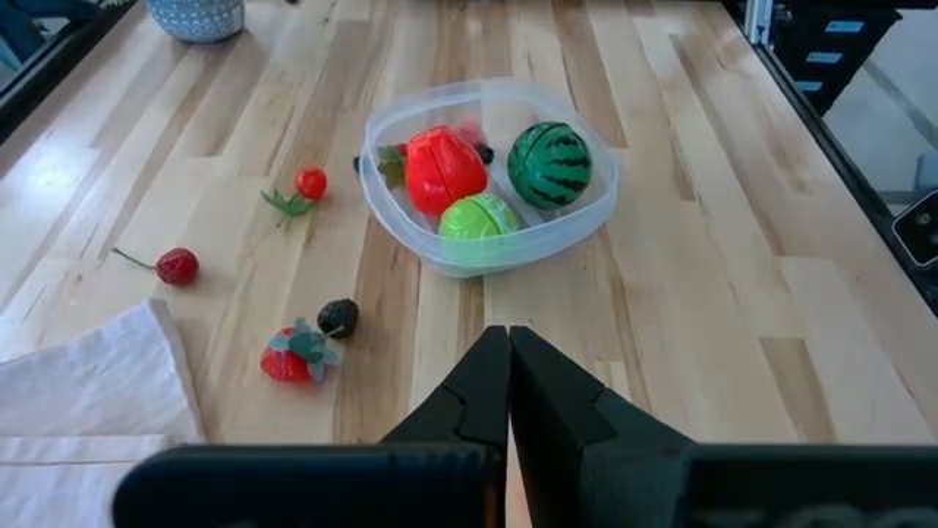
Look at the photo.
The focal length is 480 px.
Tell me how wide the blackberry at (337, 316) is. (Unit: meters) Number only.
=> 0.025
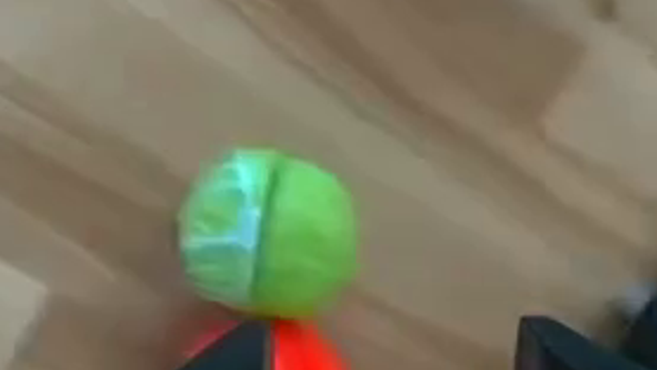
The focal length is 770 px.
Tell me how wide the green toy cabbage ball at (266, 214) is. (Unit: meters) Number only.
=> 0.051
